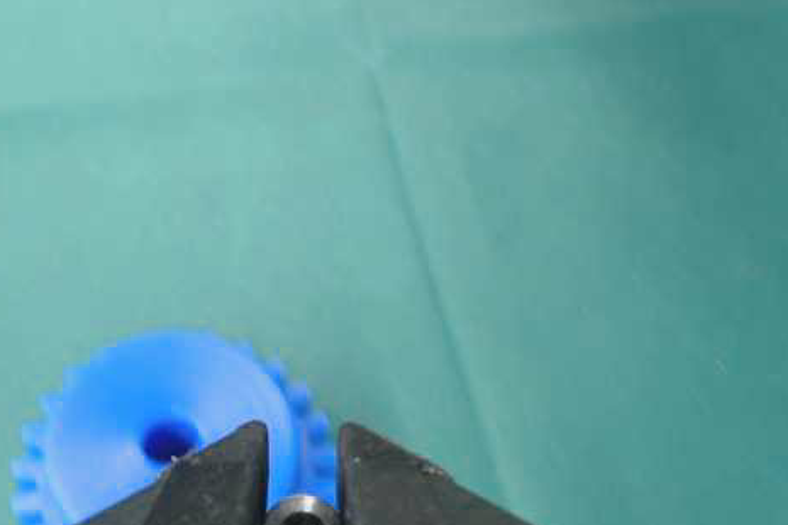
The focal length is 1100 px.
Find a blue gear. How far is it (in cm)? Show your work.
Location: (158, 397)
Endpoints: (26, 450), (315, 408)
Size in the image = sqrt((315 - 26)^2 + (450 - 408)^2) = 292 px
Real size ≈ 7.3 cm
Depth = focal length * real size / size in the image = 1100 * 7.3 / 292 = 27.5 cm
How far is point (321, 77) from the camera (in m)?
0.38
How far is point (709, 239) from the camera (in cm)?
34.4
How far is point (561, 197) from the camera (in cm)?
35.2
